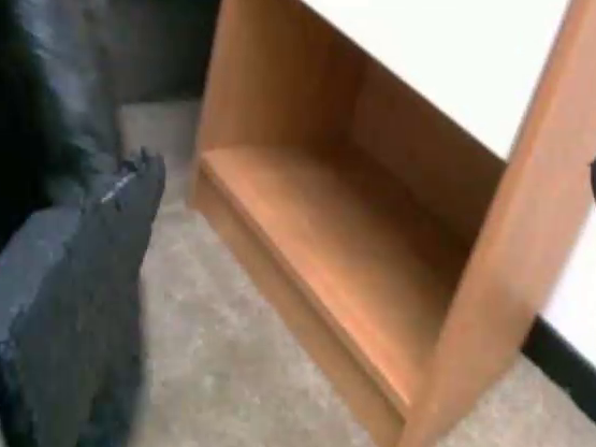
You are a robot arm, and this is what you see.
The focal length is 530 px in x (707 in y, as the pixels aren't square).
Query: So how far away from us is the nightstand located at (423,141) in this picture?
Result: The camera is 31.0in from the nightstand located at (423,141).
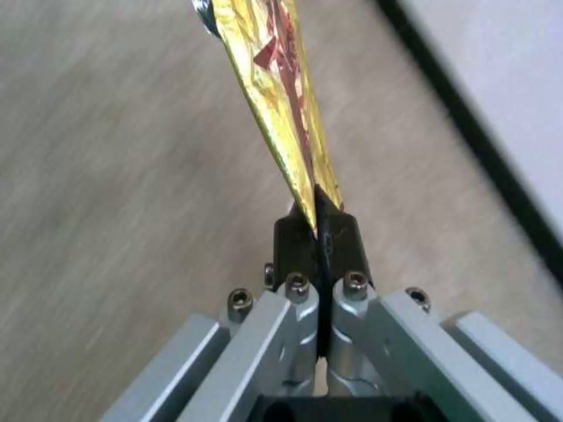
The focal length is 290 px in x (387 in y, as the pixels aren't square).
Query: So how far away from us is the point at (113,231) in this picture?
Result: The camera is 7.2in from the point at (113,231).
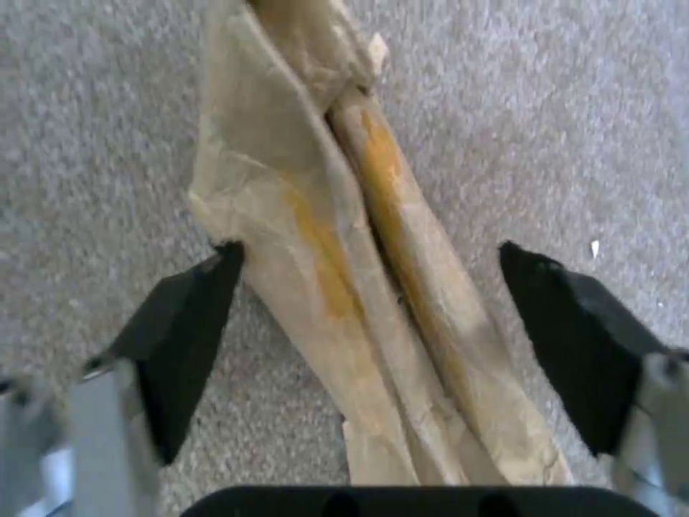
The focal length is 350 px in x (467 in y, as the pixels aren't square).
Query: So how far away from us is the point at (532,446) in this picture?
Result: The camera is 4.9in from the point at (532,446).
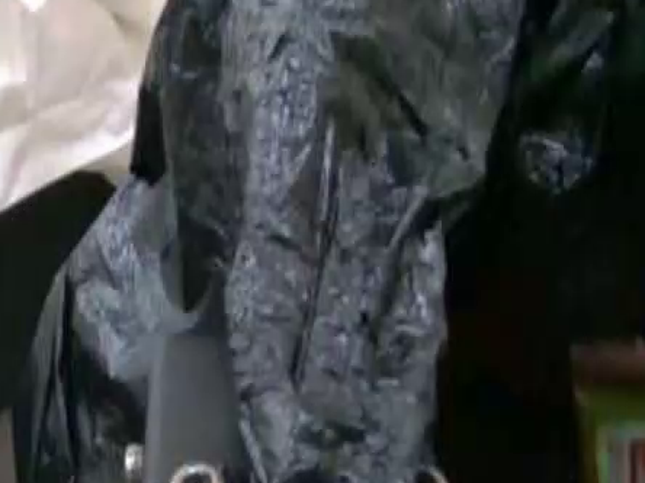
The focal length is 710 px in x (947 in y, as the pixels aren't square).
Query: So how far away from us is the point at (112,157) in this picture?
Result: The camera is 19.9in from the point at (112,157).
